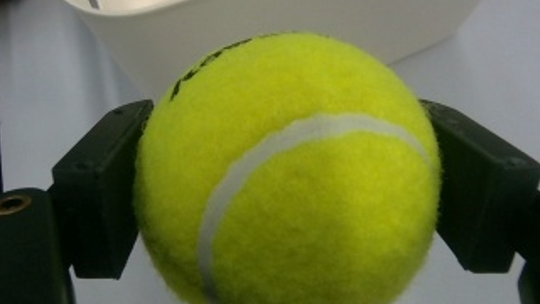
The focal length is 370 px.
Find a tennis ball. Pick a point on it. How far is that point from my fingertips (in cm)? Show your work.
Where the fingertips would meet: at (281, 152), depth ≈ 11.2 cm
Tennis ball: at (286, 188), depth ≈ 6.3 cm
Ahead = object depth − fingertip depth = 6.3 − 11.2 = -4.9 cm
Right of the fingertips ≈ -0.3 cm
Down from the fingertips ≈ 0.3 cm
Distance = √(ahead² + right² + down²) = √((-4.9)² + (-0.3)² + 0.3²) = 4.9 cm
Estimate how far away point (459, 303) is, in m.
0.218
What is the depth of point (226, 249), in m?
0.065
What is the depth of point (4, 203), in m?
0.070
